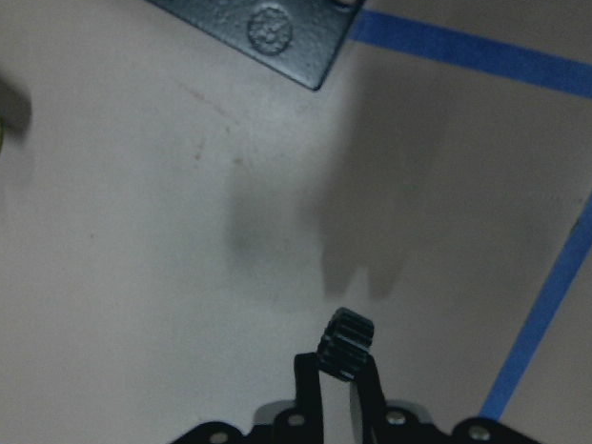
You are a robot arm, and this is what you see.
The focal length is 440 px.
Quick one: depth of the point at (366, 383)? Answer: Roughly 5 in
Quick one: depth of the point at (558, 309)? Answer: Roughly 7 in
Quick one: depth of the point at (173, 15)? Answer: Roughly 5 in
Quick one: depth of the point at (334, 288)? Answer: Roughly 7 in
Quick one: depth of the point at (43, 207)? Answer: Roughly 7 in
